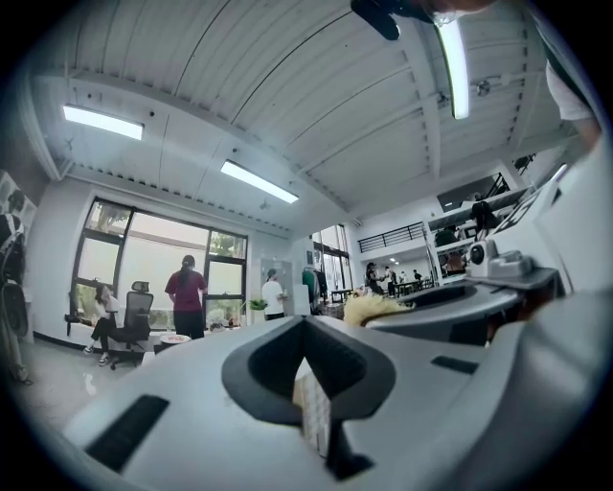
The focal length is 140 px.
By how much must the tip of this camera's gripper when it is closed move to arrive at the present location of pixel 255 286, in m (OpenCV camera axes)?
(-1.006, 0.802, 2.728)

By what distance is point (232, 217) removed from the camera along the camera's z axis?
9.760 ft

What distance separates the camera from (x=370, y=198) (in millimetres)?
2825

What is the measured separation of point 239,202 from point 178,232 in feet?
4.661

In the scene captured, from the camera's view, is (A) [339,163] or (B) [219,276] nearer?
(A) [339,163]

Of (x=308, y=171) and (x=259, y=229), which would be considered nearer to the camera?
(x=308, y=171)

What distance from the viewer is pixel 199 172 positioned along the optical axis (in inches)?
71.00

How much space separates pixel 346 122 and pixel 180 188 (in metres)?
2.808

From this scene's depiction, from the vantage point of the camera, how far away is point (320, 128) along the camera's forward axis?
143.4 cm

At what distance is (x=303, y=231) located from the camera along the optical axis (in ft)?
13.177

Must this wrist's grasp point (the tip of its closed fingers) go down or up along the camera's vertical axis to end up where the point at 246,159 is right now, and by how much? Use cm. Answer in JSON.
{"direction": "up", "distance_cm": 124.1}

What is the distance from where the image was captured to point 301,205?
305.7 cm

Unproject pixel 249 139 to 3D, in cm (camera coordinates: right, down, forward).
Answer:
(-62.1, -121.2, 138.6)

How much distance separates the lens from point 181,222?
2438 millimetres

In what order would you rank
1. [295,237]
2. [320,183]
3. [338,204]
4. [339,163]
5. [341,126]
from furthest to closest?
1. [295,237]
2. [338,204]
3. [320,183]
4. [339,163]
5. [341,126]

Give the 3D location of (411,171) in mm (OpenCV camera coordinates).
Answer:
(1938, -1328, 2075)

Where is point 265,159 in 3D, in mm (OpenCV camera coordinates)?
(-468, -1057, 1607)

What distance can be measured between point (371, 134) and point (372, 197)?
149.3 centimetres

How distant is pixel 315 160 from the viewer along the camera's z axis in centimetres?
173.1

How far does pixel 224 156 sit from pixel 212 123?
0.636 meters

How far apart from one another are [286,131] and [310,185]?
86.8cm

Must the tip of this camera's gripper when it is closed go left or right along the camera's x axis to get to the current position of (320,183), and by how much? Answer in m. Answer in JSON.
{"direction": "right", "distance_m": 0.283}

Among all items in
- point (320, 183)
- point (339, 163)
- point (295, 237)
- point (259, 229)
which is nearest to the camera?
point (339, 163)

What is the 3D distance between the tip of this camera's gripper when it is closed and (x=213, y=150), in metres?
2.260

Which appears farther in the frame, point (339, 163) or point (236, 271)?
point (236, 271)

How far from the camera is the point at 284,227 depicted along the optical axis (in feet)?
13.317

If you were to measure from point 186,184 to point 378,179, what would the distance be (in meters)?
3.417
